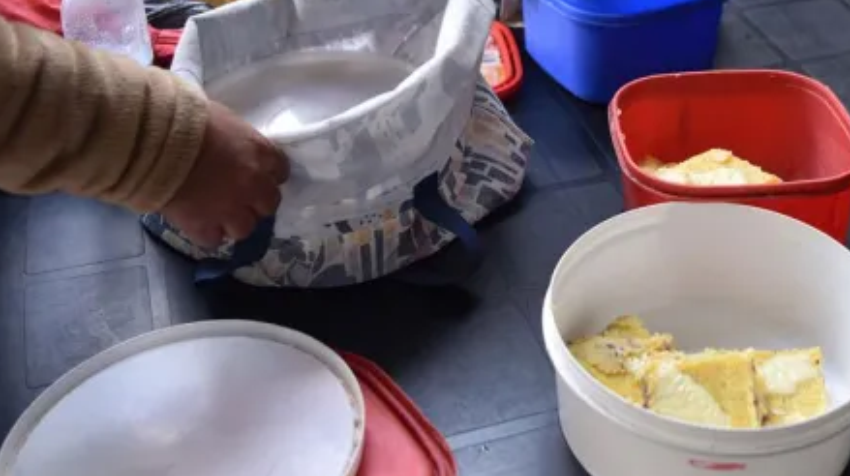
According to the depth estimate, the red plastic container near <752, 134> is one hundred twenty-two centimetres from the camera.
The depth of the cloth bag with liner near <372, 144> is one hundred six centimetres.
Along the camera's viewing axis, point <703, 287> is one hundred ten centimetres out.
